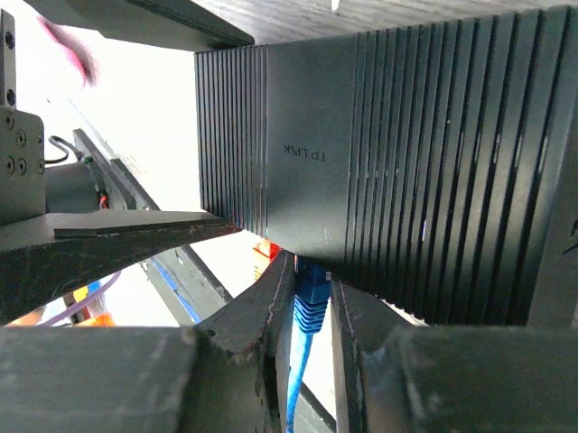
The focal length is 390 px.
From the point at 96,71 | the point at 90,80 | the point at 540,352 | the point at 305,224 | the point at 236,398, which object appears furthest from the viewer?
the point at 90,80

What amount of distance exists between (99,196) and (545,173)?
469 mm

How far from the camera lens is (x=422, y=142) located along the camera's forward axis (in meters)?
0.09

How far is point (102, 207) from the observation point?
461mm

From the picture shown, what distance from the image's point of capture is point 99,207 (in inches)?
18.10

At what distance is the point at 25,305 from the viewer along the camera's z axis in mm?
105

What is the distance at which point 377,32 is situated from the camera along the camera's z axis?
90 mm

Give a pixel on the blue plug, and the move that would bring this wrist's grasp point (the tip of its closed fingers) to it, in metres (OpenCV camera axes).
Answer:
[311,296], offset (-0.002, 0.010, -0.015)

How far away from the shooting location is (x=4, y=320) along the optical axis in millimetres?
101

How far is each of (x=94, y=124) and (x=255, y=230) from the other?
39.0cm

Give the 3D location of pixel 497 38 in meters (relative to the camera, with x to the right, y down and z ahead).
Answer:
(0.038, -0.033, 0.069)

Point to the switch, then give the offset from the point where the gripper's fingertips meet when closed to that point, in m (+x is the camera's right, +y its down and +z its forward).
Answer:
(406, 153), offset (0.018, -0.032, -0.060)

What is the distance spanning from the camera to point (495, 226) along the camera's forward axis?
7.5 cm

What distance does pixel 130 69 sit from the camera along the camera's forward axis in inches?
12.20

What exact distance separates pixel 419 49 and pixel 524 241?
0.05 metres

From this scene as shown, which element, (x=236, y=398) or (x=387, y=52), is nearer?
(x=236, y=398)

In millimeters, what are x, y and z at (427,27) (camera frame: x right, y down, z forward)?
(29, -40, 80)

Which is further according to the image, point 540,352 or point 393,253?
point 393,253
